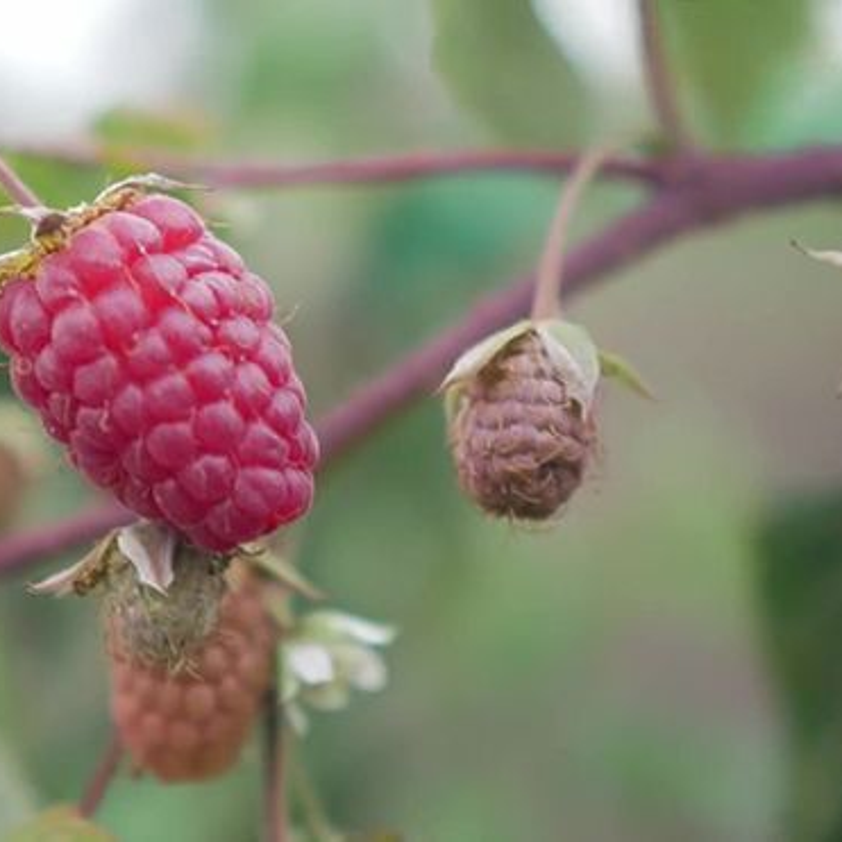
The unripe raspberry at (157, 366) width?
About 0.7 inches
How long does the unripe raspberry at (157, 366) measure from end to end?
About 1.0 inches
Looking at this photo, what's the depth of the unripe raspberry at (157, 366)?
About 7.5 inches
